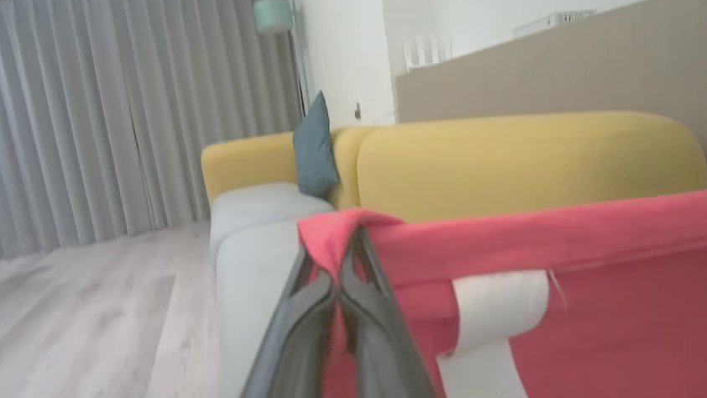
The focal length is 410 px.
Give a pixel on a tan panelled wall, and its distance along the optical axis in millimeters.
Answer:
[637,50], 860 millimeters

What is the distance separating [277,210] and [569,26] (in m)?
1.303

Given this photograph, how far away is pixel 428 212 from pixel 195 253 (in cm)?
197.2

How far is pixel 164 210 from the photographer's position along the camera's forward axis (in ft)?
11.694

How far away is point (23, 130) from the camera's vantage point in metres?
3.119

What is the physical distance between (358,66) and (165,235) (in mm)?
2129

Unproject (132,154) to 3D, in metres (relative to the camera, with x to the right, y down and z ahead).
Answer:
(-1.897, -0.379, 3.413)

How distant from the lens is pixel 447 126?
115.6 cm

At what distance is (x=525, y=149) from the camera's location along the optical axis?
80.9 centimetres

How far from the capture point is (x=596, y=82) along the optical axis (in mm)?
966

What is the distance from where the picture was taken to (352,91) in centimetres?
252.3

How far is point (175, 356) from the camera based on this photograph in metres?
1.433

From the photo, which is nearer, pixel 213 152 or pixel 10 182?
pixel 213 152

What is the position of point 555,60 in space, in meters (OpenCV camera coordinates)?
(0.517, -0.355, 1.061)

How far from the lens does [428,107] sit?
1.694 meters

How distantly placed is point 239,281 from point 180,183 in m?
2.806

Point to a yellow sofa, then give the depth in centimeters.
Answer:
[529, 160], 79.2 centimeters

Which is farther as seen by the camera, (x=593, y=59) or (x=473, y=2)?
(x=473, y=2)

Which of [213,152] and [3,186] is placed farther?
[3,186]
